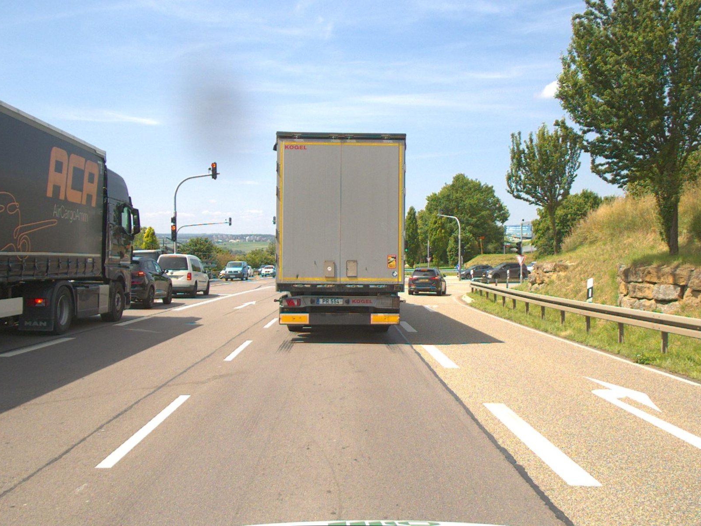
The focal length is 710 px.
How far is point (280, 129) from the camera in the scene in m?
13.5

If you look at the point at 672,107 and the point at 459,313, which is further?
the point at 459,313

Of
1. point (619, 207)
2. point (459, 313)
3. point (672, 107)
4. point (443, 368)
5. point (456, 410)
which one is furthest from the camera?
point (619, 207)

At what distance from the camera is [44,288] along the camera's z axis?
14265 mm

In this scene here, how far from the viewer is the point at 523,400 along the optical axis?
831cm

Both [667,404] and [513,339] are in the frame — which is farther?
[513,339]

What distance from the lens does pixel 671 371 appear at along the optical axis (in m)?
11.0

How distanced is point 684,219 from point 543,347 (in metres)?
10.9

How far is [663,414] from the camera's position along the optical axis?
7.64m

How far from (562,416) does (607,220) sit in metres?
23.9

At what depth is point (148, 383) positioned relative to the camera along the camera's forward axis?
9005 mm

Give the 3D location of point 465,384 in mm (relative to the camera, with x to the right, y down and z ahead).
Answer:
(1500, 1518, 9273)

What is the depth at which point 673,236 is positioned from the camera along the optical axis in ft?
62.7

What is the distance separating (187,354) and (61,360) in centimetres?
196

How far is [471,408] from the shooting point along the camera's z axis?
777cm

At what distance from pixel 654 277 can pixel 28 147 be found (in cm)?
1495

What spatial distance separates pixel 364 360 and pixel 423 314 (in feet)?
37.5

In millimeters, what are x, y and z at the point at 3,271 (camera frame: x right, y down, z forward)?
(-5754, 141, 11701)

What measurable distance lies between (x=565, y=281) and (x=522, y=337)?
1192 centimetres

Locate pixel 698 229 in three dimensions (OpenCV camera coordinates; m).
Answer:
(10.09, -0.94, 20.59)

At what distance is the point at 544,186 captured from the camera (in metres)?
30.3

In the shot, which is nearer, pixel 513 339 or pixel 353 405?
pixel 353 405

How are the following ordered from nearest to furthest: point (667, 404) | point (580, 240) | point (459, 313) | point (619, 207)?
1. point (667, 404)
2. point (459, 313)
3. point (619, 207)
4. point (580, 240)
